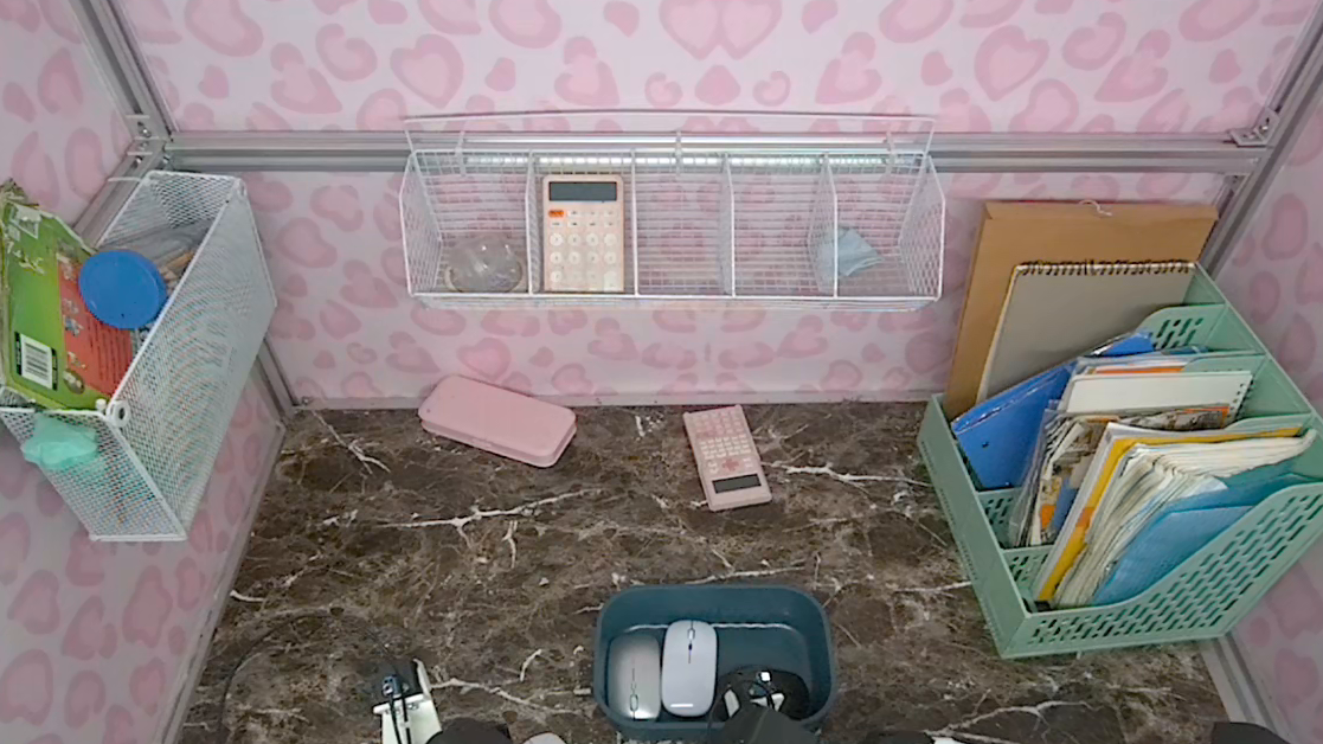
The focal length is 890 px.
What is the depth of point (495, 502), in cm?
112.6
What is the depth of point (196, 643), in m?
1.052
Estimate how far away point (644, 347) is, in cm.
120.9
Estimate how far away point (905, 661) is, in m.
0.979
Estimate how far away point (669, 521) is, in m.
1.105
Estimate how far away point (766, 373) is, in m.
1.239
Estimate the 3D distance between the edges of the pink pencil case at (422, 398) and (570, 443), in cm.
21.6
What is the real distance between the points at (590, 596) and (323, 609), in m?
0.307
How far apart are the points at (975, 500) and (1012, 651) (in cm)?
17.0
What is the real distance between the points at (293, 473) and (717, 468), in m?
0.554
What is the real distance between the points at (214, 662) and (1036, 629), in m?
0.894
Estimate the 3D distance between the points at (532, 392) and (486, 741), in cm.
70.3
